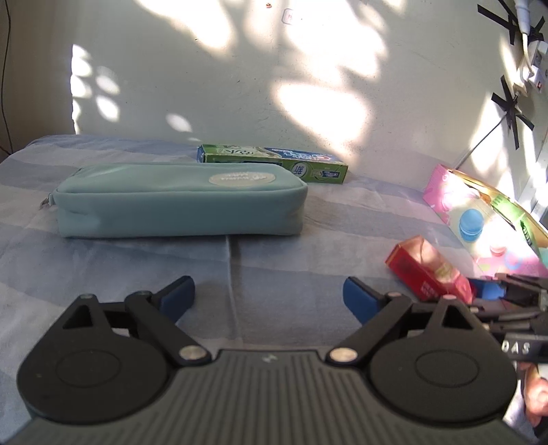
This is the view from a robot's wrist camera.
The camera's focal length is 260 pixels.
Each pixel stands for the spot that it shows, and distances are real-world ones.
For the log: distance between the point at (x=474, y=181) and the point at (x=59, y=173)? -> about 69.8 cm
What depth would a depth sensor at the camera report for the point at (x=283, y=67)? -> about 31.4 cm
Work out how far the point at (x=474, y=181) is from the camera's viewpoint. -> about 39.4 cm
Can you estimate how far the point at (x=270, y=196) is from the point at (x=361, y=308)? -> about 10.8 cm
Tell me the distance from the viewpoint to the point at (x=248, y=100). -> about 34.1 cm
How much larger is the depth of the point at (x=270, y=196) than that of the point at (x=359, y=359)? -> about 13.4 cm
What is the depth value of the point at (x=361, y=308)? -> about 11.1 cm
How much distance separates the camera from the point at (x=59, y=173)? -> about 22.9 cm
